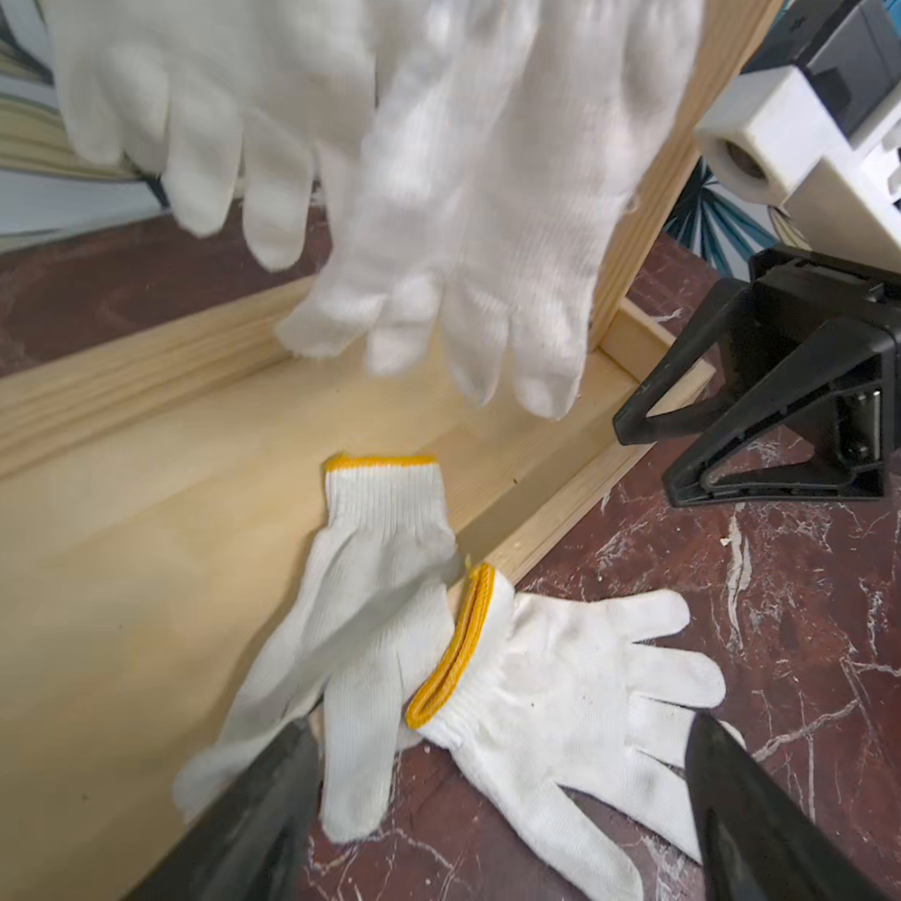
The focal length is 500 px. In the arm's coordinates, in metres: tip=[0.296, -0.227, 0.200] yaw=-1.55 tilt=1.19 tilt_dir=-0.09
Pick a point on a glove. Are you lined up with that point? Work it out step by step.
Glove: at (547, 699)
Spot straight below the gripper: (392, 837)
Gap right in the image ~ 0.075 m
Gap up in the image ~ 0.058 m
Image right, in the arm's axes = (cos(yaw), sin(yaw)) = (cos(-1.55), sin(-1.55)) = (0.021, -1.000)
Image up, in the arm's axes = (-sin(yaw), cos(yaw)) = (1.000, 0.021)
Move = gap right * image right + gap up * image up = 0.075 * (0.021, -1.000) + 0.058 * (1.000, 0.021) = (0.060, -0.074) m
Goal = tip + move = (0.296, -0.227) + (0.060, -0.074) = (0.356, -0.301) m
Distance to move = sqrt(0.060**2 + (-0.074)**2) = 0.095 m
Lined up (within 0.02 m)? 0.095 >= 0.02, so no
